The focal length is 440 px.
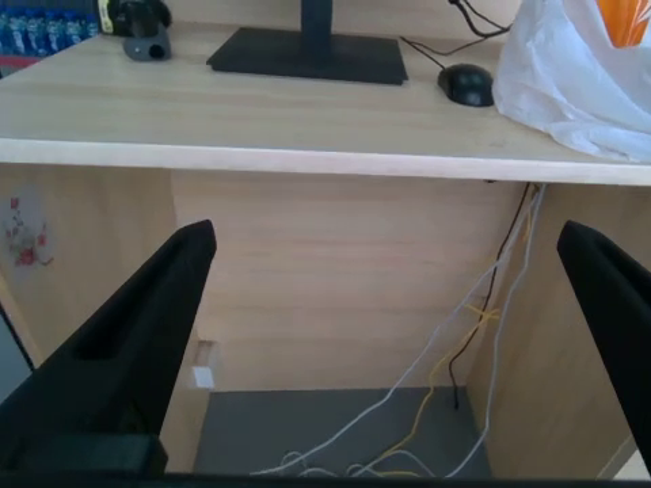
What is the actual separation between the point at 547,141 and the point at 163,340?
387mm

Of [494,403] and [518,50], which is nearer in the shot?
[518,50]

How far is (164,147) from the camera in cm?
33.9

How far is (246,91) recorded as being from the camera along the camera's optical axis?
441 mm

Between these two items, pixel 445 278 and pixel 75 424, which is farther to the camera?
pixel 445 278

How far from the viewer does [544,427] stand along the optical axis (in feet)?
2.73

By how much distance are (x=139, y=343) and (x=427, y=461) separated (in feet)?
3.70

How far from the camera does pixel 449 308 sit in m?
1.03

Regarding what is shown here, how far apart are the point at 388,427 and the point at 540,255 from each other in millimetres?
582

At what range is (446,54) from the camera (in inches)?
23.69

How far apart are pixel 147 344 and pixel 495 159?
0.32m

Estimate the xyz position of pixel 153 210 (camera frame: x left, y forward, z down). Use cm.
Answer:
(28.0, 74.0, -5.4)

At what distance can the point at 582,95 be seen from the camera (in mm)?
366

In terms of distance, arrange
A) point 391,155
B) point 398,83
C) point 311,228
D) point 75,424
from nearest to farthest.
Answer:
point 75,424, point 391,155, point 398,83, point 311,228

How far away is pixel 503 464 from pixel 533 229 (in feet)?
1.84

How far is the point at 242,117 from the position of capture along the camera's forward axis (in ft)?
1.28

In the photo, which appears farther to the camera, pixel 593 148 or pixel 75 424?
pixel 593 148

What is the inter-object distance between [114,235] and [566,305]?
741mm

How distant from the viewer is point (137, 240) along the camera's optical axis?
691 mm

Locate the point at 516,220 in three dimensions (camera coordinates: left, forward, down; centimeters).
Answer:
(-38.8, 88.0, -4.8)

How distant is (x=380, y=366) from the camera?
115.4 centimetres

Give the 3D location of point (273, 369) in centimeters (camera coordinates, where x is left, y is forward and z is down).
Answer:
(13.7, 115.3, 32.7)

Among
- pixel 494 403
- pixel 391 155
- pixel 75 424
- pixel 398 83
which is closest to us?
pixel 75 424
